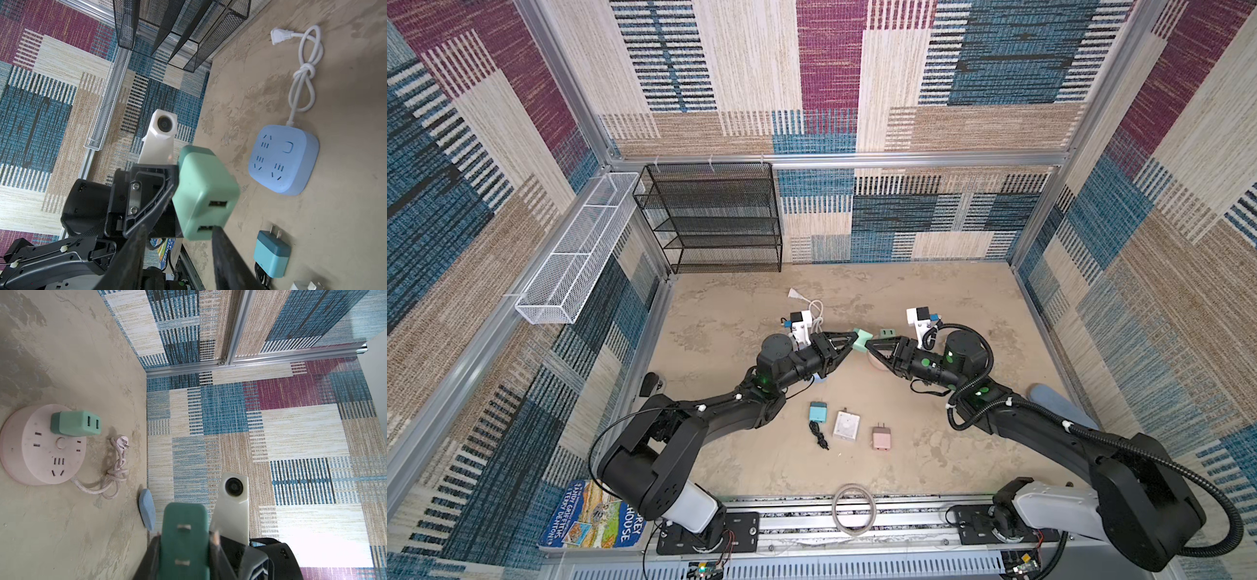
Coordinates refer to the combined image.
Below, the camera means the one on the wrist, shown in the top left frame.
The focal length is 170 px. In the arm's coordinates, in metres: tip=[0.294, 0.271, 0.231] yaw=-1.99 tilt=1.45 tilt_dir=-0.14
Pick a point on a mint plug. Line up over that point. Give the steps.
Mint plug: at (202, 194)
Going straight down, the gripper lands at: (188, 237)
Offset right in the image ≈ 0.025 m
Offset up in the image ≈ 0.012 m
Image right, in the arm's axes = (cos(yaw), sin(yaw)) = (cos(-1.99), sin(-1.99)) = (-0.407, -0.913)
Image up, in the arm's axes = (-sin(yaw), cos(yaw)) = (0.913, -0.407)
Move = offset right · image right + offset up · image up = 0.025 · (-0.407, -0.913) + 0.012 · (0.913, -0.407) = (0.001, -0.028) m
Goal = tip + move = (0.294, 0.271) + (0.001, -0.028) = (0.295, 0.243) m
Length of the move = √(0.001² + (-0.028)²) = 0.028 m
Lined up before the move (within 0.02 m)? 0.028 ≥ 0.02, so no
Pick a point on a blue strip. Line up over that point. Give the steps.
Blue strip: at (282, 160)
Going straight down, the gripper lands at: (188, 237)
Offset right in the image ≈ -0.029 m, after correcting for the viewing angle (in raw pixels, the point is right of the landing spot)
Offset up in the image ≈ 0.133 m
Image right, in the arm's axes = (cos(yaw), sin(yaw)) = (cos(-1.99), sin(-1.99)) = (-0.407, -0.913)
Image up, in the arm's axes = (-sin(yaw), cos(yaw)) = (0.913, -0.407)
Move = offset right · image right + offset up · image up = -0.029 · (-0.407, -0.913) + 0.133 · (0.913, -0.407) = (0.133, -0.028) m
Goal = tip + move = (0.294, 0.271) + (0.133, -0.028) = (0.427, 0.243) m
Length of the move = √(0.133² + (-0.028)²) = 0.136 m
Lined up before the move (within 0.02 m)? 0.136 ≥ 0.02, so no
